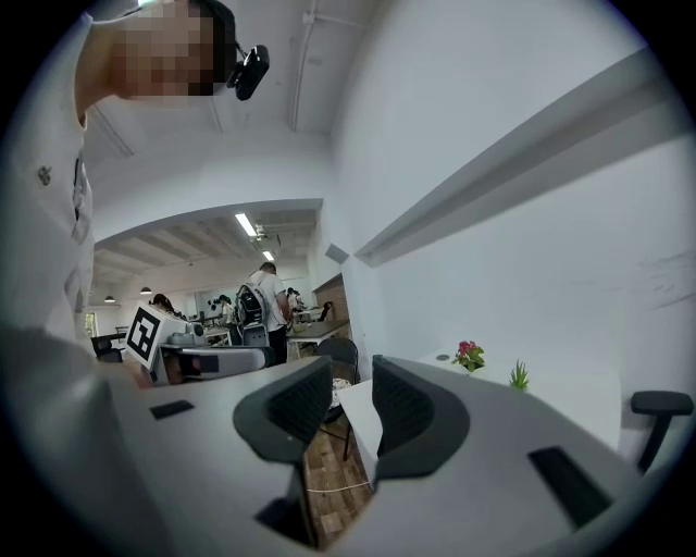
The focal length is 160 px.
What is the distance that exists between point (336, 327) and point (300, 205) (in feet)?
5.080

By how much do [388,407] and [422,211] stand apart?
2.745ft

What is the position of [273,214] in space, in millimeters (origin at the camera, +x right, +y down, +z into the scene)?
(-1662, -1339, 3230)

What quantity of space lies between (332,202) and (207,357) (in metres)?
1.614

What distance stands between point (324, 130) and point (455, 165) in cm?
206.2

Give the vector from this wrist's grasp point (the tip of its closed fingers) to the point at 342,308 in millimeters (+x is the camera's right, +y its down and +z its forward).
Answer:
(-170, 572, 3139)

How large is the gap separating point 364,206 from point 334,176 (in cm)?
86.8

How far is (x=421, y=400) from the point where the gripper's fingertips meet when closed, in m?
0.060

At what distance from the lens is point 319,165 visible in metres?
1.633

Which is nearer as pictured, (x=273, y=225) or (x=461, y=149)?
(x=461, y=149)

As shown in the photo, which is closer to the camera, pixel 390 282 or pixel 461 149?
pixel 461 149

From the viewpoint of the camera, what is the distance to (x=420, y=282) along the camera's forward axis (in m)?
0.930

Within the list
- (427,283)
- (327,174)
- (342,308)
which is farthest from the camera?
(342,308)

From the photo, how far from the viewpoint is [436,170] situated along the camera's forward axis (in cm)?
49.7

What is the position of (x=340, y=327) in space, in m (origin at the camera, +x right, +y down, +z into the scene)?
(-0.133, 0.683, 2.151)

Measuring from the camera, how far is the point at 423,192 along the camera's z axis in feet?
1.927

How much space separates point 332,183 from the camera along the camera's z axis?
5.388 ft

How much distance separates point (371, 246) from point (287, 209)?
107.8 centimetres

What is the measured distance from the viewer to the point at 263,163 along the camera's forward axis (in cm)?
146.6

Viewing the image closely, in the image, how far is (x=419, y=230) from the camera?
86.4 cm

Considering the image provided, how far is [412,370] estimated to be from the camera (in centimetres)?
8.1

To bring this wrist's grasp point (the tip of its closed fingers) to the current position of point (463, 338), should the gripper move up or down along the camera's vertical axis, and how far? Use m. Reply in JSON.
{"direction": "down", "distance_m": 0.243}

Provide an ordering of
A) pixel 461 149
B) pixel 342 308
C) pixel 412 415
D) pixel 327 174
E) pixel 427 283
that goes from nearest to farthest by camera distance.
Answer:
1. pixel 412 415
2. pixel 461 149
3. pixel 427 283
4. pixel 327 174
5. pixel 342 308

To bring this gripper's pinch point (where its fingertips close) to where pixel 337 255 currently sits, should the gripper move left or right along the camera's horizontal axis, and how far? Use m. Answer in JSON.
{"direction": "left", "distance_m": 0.126}

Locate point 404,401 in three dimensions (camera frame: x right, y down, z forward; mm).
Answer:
(28, 65, 71)

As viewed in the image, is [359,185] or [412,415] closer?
[412,415]

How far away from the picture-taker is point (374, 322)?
1462 millimetres
